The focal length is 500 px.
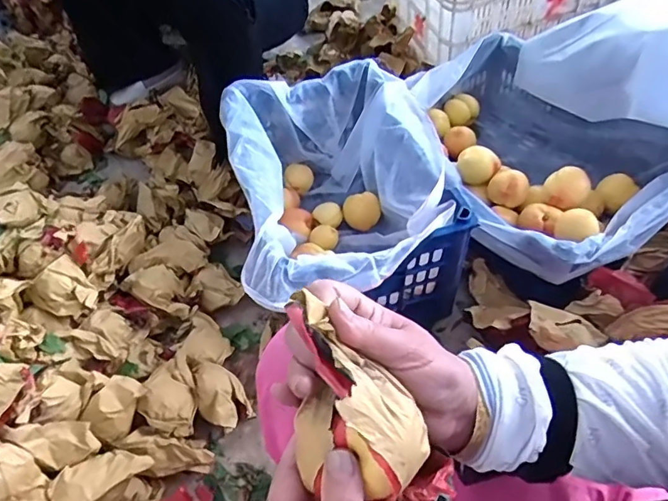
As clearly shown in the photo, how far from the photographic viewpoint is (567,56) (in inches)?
37.18

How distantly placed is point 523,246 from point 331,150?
440 mm

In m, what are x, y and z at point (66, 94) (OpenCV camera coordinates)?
(-0.708, -0.414, 1.313)

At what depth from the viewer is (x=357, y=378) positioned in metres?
0.27

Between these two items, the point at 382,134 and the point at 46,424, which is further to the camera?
the point at 382,134

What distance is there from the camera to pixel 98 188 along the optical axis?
43.88 inches

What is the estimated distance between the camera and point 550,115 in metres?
1.02

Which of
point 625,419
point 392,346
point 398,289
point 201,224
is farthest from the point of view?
point 201,224

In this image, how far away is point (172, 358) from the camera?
2.672ft

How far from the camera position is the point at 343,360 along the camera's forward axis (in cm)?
27.2

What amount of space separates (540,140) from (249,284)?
71.4 cm

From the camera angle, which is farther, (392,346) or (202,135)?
(202,135)

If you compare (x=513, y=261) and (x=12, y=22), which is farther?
(x=12, y=22)

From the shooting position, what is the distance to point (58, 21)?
1509 mm

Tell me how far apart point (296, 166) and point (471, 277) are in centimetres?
41.9

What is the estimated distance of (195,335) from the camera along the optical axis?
0.84m

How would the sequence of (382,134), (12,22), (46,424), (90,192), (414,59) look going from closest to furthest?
(46,424), (382,134), (90,192), (414,59), (12,22)

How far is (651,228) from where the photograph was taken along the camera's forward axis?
808 millimetres

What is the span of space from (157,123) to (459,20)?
70.5 centimetres

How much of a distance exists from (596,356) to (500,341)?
48.3 cm

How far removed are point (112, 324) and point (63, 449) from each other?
20.5cm

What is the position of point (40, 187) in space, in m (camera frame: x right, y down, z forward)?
(-0.662, -0.142, 1.117)

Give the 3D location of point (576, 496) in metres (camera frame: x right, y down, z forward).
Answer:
(0.192, 0.195, 0.400)
